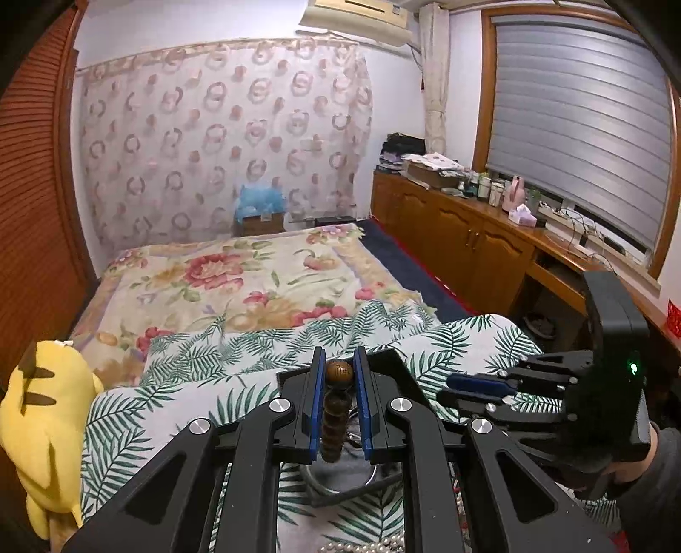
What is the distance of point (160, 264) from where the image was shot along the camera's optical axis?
3.210ft

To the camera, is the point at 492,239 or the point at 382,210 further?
the point at 382,210

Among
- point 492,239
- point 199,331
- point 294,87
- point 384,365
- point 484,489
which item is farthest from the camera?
point 294,87

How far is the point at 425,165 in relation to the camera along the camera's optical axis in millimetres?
1511

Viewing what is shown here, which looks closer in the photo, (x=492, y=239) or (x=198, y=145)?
(x=492, y=239)

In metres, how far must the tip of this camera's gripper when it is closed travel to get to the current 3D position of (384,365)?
0.155

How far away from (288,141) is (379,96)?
85.7 centimetres

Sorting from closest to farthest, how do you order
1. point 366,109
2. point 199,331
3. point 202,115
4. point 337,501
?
point 337,501
point 199,331
point 202,115
point 366,109

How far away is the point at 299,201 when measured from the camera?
1.980 meters

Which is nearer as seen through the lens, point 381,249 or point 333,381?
point 333,381

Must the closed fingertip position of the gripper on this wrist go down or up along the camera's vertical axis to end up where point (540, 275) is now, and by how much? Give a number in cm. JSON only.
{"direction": "up", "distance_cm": 10.5}

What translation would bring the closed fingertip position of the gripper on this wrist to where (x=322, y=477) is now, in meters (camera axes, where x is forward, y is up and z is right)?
(0.067, -0.139, -0.016)

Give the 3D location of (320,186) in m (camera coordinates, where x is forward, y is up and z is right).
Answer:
(1.971, 0.824, -0.156)

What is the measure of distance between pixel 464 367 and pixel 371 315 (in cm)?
40.4

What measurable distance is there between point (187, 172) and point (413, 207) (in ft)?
5.440

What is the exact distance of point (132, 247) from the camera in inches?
60.69

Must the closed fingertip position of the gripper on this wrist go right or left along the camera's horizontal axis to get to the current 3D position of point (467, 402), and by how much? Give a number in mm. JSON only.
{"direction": "right", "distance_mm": 93}

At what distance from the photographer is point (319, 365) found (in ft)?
0.352

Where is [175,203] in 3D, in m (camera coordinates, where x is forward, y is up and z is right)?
(1.566, 0.629, -1.203)

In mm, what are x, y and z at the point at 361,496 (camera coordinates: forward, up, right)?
(185, -190, 20)

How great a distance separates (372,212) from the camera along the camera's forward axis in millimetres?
2265

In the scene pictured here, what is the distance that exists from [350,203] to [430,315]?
1.540m

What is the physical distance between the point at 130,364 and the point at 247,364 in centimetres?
36.1

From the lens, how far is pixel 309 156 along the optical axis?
1.822 metres

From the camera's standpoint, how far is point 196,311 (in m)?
0.781

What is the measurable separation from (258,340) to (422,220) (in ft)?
4.705

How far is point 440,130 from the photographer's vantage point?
5.552 ft
